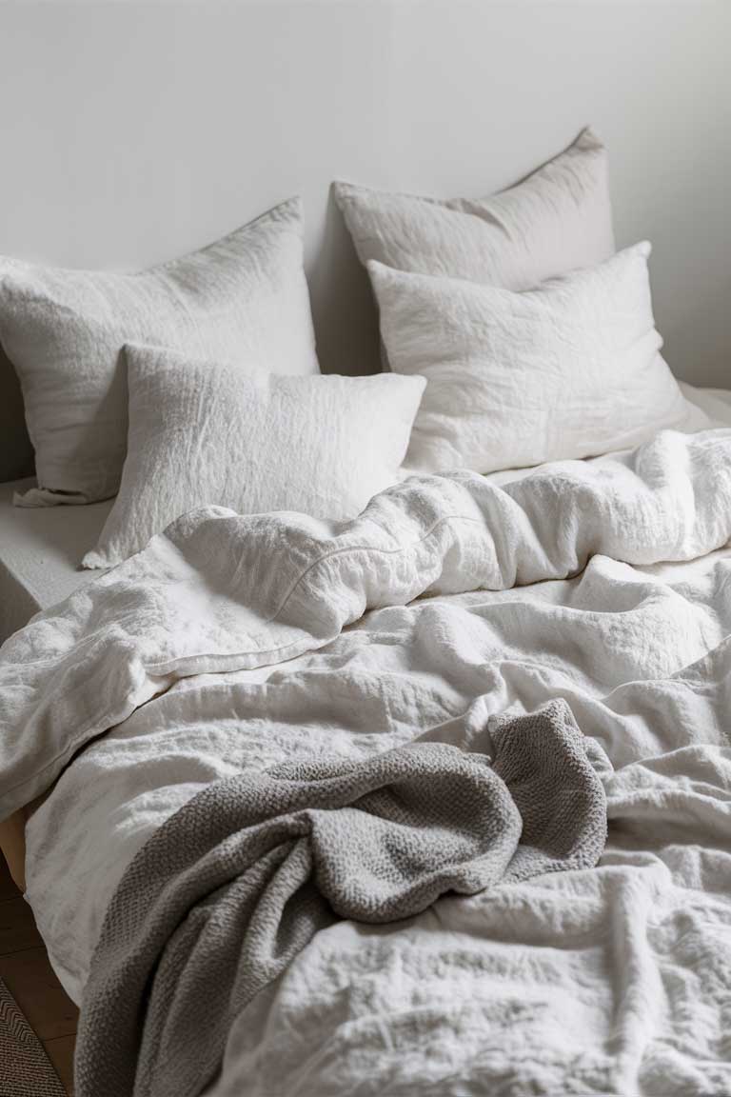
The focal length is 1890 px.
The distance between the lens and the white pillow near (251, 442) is 3.40 m.
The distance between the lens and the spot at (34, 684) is 2.90 m.
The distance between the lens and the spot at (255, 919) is 2.40 m.
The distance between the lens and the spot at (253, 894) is 2.43 m.
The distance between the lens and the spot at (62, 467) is 3.57 m.
